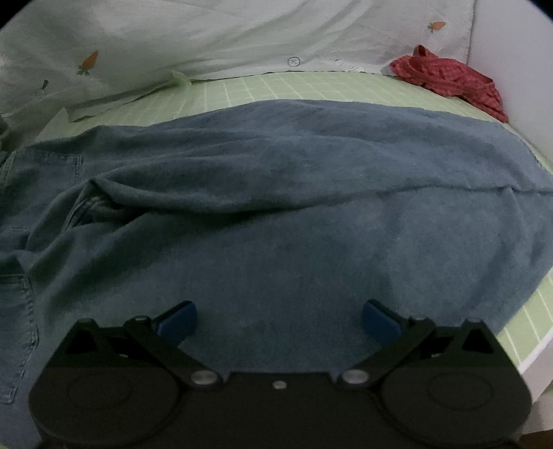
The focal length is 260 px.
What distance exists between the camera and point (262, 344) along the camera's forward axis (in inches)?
4.90

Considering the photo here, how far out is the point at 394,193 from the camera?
0.19 meters

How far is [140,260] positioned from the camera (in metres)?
0.15

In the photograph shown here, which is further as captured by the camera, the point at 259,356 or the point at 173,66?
the point at 173,66

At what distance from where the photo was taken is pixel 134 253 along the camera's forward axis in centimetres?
15.1

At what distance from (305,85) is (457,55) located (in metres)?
0.55

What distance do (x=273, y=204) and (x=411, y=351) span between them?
0.441 feet

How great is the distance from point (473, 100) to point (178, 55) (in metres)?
0.69

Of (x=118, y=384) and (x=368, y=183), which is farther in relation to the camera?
(x=368, y=183)

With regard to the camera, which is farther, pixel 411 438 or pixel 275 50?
pixel 275 50

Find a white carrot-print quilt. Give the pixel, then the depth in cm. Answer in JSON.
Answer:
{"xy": [173, 44], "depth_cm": 35.8}

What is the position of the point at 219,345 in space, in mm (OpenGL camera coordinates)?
(-32, -56, -122)

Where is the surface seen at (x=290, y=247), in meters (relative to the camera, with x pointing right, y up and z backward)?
(0.006, -0.006, -0.160)

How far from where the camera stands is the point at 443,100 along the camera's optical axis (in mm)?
418

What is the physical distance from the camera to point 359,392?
1.90 inches

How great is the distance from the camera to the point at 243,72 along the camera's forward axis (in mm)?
454

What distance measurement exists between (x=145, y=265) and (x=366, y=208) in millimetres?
159

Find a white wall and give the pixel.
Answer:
(512, 69)

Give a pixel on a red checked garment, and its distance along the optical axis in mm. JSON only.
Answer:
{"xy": [449, 79], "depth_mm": 424}

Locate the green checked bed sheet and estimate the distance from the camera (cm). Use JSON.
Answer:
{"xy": [262, 89], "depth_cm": 39.9}

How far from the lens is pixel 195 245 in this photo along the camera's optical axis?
0.16 m
